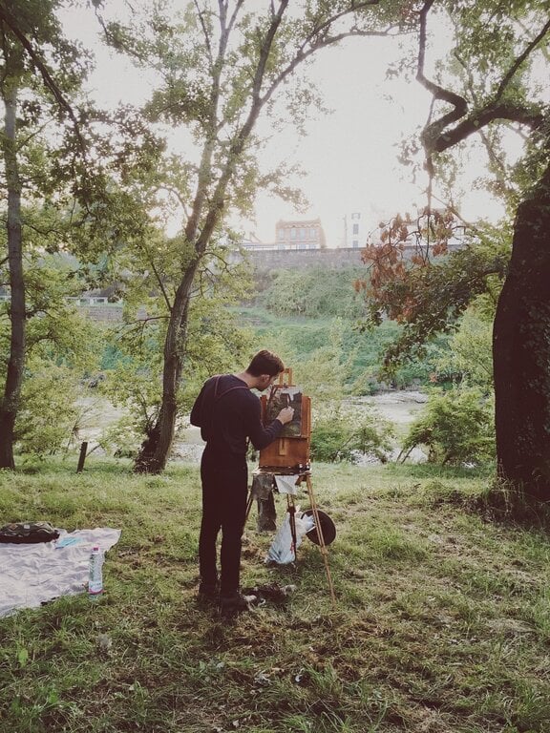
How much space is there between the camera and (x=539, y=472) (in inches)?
209

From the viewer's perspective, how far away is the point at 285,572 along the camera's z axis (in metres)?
4.00

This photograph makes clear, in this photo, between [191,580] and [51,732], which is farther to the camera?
[191,580]

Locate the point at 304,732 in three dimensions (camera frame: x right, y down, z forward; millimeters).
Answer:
(148, 1865, 2271)

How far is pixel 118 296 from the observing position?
8.38m

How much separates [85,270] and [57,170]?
2.60 m

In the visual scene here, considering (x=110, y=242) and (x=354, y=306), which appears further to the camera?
(x=354, y=306)

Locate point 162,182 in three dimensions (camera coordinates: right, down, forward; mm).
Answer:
(-2118, -3470, 8422)

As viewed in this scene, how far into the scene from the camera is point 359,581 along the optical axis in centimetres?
389

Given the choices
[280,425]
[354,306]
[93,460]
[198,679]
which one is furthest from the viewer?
[354,306]

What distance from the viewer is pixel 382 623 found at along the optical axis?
3229 mm

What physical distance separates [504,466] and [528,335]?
165cm

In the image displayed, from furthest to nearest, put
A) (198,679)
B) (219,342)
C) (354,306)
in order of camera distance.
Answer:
1. (354,306)
2. (219,342)
3. (198,679)

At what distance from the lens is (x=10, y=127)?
31.2ft

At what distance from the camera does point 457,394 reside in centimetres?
1148

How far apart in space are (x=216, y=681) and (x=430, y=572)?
7.51 ft

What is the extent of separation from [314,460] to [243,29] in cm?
1075

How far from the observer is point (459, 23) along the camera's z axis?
245 inches

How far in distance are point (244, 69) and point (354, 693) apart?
9.80m

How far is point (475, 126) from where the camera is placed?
229 inches

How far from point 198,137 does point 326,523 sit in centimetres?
651

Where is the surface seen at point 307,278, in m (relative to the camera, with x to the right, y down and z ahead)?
(2.70, -7.23, 36.53)

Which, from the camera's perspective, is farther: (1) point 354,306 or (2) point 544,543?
(1) point 354,306
